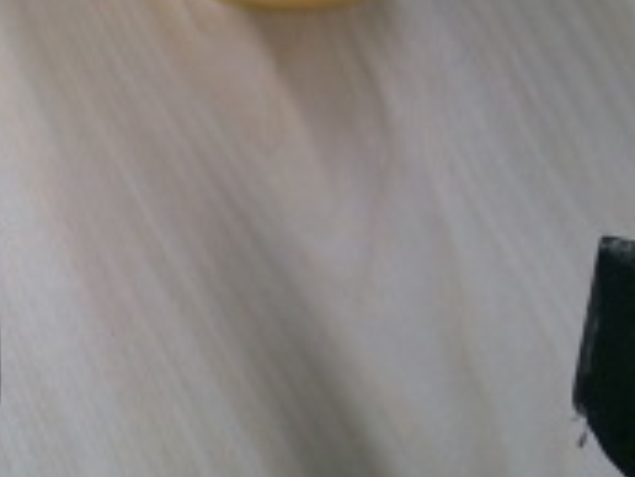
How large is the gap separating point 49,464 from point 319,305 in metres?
0.068

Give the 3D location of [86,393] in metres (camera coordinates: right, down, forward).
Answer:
(-0.050, 0.034, 0.171)

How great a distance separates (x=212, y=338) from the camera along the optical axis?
0.175m

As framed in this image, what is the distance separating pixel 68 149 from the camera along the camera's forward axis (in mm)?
179

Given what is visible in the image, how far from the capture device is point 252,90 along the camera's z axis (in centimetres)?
18.4

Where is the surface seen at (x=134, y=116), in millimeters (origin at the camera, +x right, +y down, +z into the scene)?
(-42, -28, 181)

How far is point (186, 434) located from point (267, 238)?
1.82 inches

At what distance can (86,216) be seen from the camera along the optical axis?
0.177 meters

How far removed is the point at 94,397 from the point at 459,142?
9.9 centimetres

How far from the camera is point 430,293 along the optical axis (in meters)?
0.180

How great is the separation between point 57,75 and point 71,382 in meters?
0.071

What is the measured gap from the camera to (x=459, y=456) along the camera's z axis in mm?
176

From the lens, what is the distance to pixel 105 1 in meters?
0.185

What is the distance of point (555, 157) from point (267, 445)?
0.090 m

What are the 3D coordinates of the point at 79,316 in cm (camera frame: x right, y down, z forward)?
(-5.3, 1.7, 17.3)

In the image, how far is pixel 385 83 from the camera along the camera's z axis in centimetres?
18.7

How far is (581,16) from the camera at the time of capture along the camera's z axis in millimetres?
193
